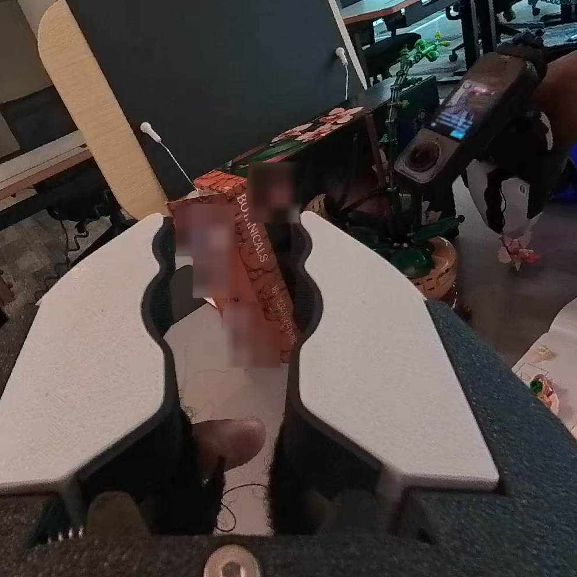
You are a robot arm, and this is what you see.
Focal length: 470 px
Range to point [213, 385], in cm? around 47.6 centimeters
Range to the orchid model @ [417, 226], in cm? around 44.2 centimeters
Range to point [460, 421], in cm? around 7.5 centimeters
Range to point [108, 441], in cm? around 6.7 centimeters
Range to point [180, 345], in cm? around 54.8 centimeters
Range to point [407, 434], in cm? around 7.3 centimeters
